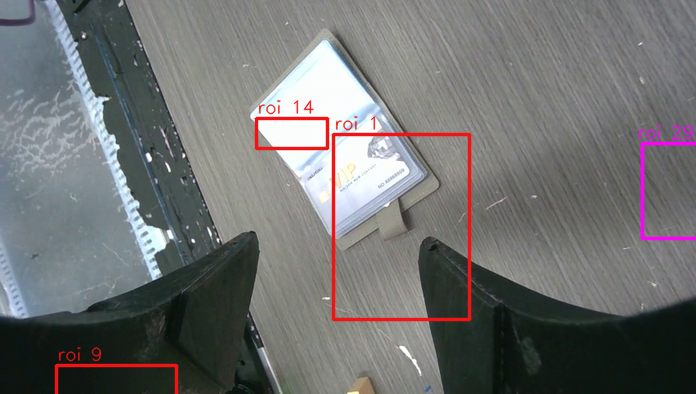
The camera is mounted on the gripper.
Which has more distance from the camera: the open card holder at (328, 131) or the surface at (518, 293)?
the open card holder at (328, 131)
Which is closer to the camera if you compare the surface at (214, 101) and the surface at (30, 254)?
the surface at (214, 101)
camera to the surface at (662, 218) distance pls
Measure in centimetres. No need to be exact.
roughly 22 centimetres
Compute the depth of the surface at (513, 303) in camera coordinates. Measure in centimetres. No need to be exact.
roughly 8 centimetres
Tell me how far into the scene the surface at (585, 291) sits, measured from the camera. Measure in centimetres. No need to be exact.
roughly 24 centimetres
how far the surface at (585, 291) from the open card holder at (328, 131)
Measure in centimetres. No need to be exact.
roughly 22 centimetres
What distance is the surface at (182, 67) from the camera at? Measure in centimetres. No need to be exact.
roughly 37 centimetres
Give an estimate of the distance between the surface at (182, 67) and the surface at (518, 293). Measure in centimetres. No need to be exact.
roughly 40 centimetres
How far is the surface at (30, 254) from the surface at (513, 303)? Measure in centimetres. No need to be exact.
roughly 72 centimetres
